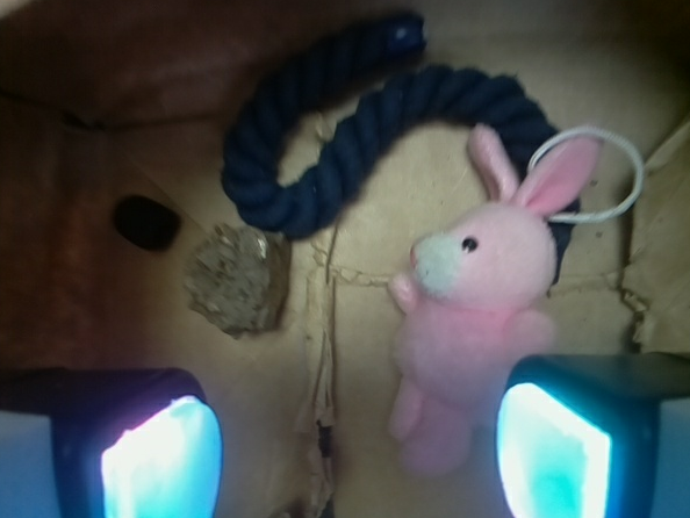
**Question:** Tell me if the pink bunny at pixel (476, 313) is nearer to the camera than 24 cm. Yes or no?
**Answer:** yes

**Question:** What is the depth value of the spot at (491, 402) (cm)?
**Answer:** 10.0 cm

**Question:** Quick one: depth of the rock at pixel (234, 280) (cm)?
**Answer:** 11.3 cm

